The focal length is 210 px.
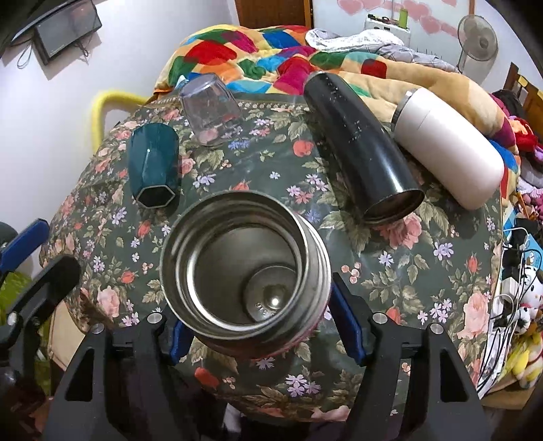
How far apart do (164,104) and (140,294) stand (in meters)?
0.558

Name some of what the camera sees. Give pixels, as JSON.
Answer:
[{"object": "red steel-lined flask", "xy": [244, 270]}]

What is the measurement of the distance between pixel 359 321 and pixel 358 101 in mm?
202

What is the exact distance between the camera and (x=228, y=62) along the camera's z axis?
0.496 meters

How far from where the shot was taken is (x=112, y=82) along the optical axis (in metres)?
0.801

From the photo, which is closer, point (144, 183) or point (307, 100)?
point (144, 183)

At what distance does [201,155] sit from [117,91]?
125.5 centimetres

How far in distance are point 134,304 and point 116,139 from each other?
0.466 meters

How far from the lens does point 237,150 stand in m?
0.243

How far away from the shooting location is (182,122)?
308mm

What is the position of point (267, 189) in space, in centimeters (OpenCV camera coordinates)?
(0.3, -3.5, 21.1)

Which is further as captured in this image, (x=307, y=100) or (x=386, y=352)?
(x=307, y=100)

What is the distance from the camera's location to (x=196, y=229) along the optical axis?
85 mm

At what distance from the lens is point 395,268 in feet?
0.514

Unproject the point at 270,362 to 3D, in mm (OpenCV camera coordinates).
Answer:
(5, 110, 141)

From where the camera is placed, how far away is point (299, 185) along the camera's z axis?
0.677 ft

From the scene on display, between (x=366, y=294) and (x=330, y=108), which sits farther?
(x=330, y=108)

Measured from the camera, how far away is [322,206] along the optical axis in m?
0.191
